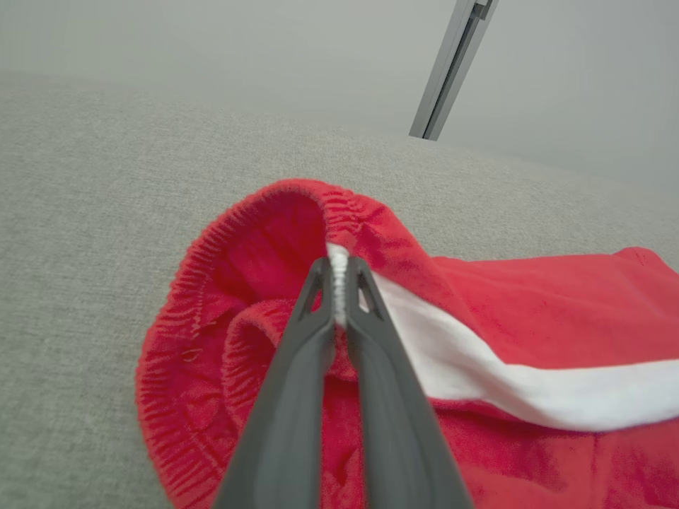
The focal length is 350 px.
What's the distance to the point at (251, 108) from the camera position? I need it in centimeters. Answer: That's 35.3 cm.
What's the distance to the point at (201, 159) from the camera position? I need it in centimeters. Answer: That's 25.3 cm.
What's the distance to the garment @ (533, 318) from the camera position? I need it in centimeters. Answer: That's 14.5 cm.
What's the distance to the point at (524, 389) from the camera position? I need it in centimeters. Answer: That's 11.7 cm.
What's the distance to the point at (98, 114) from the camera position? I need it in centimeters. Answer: That's 28.1 cm.
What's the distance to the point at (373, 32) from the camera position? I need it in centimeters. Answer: That's 56.3 cm.
